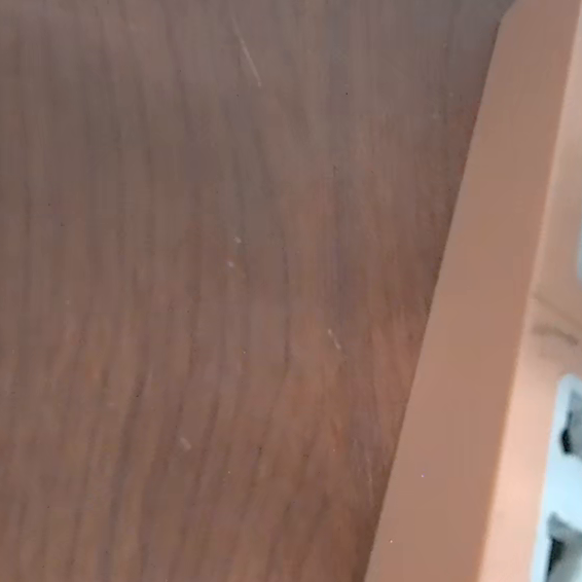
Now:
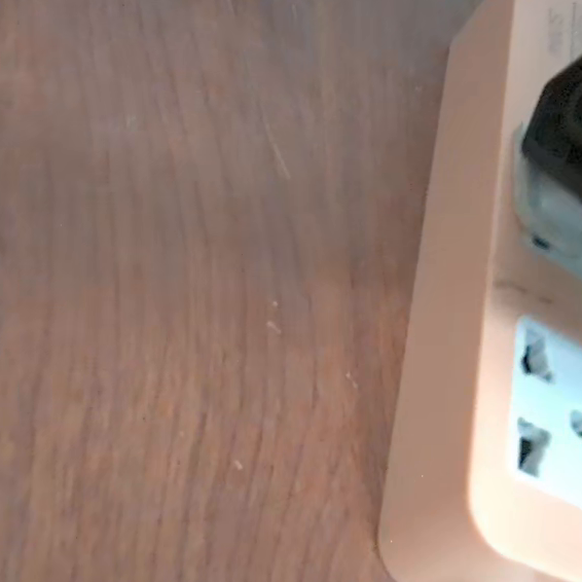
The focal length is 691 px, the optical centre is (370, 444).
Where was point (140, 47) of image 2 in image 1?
out of view
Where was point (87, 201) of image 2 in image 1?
out of view
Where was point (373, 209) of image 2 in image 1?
[366, 127]
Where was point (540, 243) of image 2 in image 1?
moved
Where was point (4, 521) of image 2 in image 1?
out of view
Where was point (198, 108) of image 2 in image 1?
out of view
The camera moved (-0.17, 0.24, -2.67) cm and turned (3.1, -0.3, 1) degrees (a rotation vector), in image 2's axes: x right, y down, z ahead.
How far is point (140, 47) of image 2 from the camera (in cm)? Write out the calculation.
Match in image 1: out of view, so can't triangulate
Depth ≈ 13.9 cm
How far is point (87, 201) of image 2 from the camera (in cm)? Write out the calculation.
Match in image 1: out of view, so can't triangulate
Depth ≈ 12.5 cm
